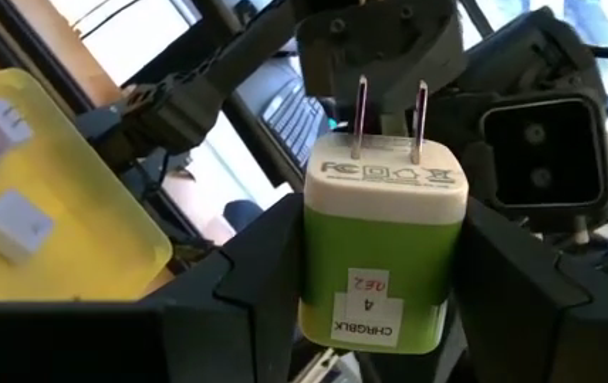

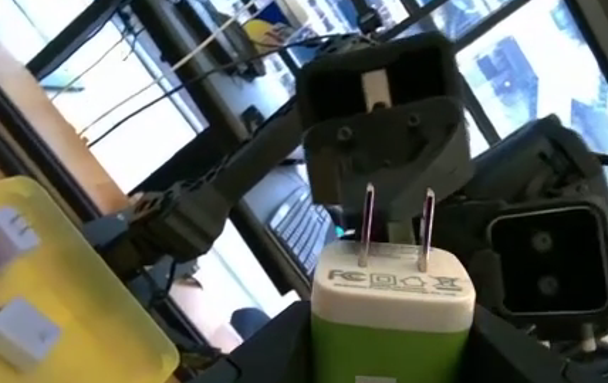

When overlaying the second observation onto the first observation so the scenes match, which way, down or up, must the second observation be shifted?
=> up
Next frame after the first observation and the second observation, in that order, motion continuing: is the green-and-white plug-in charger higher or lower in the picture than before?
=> lower
